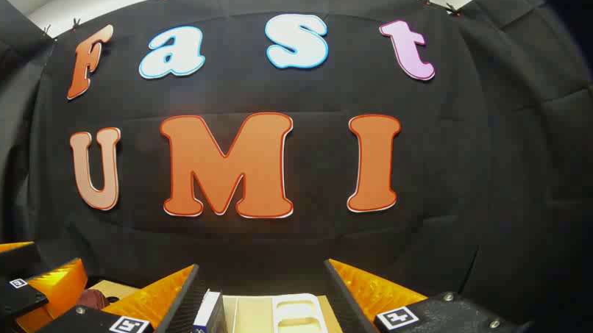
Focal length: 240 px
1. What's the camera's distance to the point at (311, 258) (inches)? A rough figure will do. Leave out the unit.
23
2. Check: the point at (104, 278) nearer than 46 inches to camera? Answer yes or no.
yes
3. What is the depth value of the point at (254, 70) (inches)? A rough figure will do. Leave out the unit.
23
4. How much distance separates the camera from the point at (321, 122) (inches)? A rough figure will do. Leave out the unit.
23
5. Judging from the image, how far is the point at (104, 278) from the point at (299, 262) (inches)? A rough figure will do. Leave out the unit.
27
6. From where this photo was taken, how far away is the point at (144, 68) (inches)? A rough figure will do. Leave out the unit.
22
